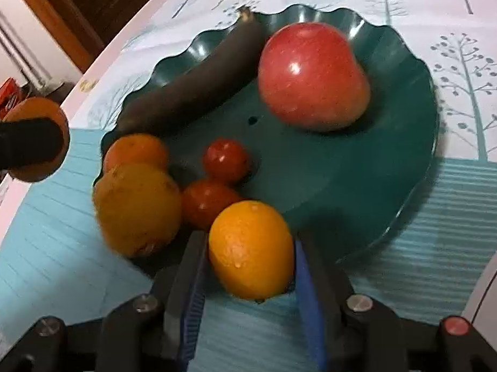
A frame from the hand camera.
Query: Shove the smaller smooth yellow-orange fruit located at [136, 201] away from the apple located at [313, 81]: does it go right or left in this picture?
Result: left
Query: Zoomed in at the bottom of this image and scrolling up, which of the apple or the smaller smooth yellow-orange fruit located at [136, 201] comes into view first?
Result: the smaller smooth yellow-orange fruit
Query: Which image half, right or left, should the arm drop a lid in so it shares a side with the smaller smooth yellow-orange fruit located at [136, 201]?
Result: left
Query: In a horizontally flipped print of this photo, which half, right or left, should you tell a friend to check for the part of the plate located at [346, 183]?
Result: left
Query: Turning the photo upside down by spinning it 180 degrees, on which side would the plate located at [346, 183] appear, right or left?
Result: left
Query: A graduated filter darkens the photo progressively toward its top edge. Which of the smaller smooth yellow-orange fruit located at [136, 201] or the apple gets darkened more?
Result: the apple
